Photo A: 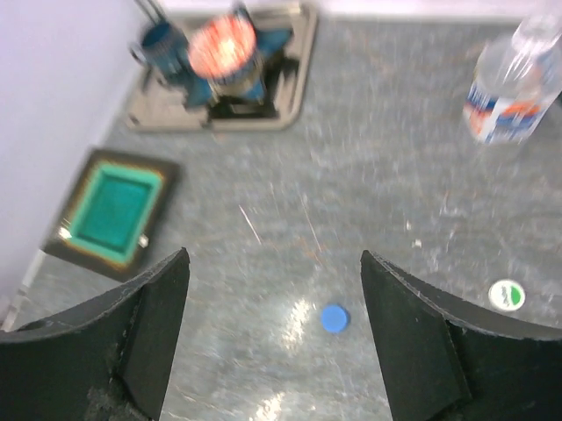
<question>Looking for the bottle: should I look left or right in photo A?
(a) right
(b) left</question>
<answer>a</answer>
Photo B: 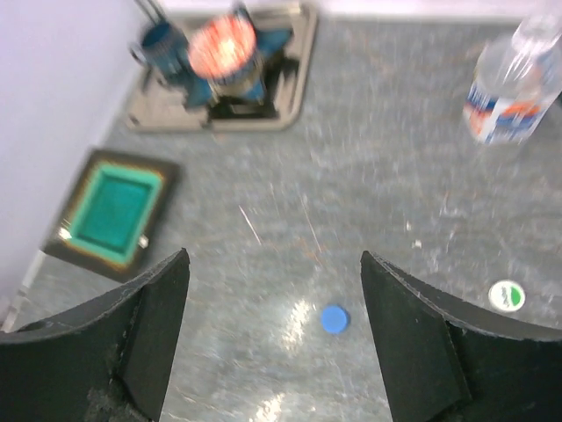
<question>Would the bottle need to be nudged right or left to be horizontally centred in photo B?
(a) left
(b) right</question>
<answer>a</answer>
